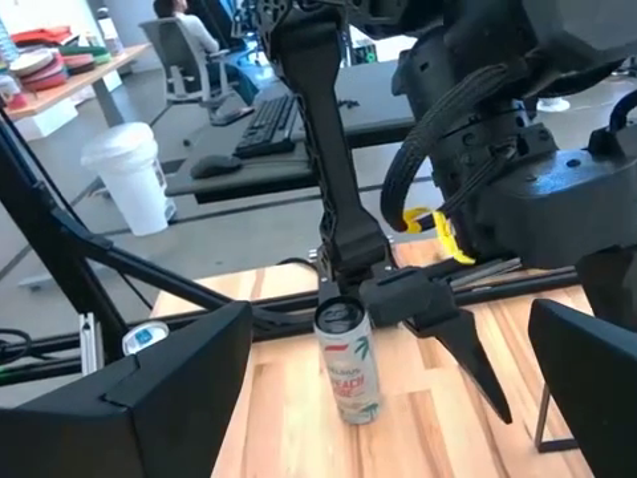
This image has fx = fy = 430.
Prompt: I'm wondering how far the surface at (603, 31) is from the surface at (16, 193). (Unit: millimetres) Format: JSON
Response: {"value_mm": 561}

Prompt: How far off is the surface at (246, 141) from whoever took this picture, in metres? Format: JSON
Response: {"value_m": 1.124}

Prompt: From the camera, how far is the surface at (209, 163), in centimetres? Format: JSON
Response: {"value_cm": 104.7}

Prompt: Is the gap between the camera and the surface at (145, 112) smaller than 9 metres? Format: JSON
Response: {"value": true}

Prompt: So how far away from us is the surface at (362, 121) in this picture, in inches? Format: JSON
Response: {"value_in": 37.4}

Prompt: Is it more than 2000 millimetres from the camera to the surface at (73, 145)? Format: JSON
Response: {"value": true}

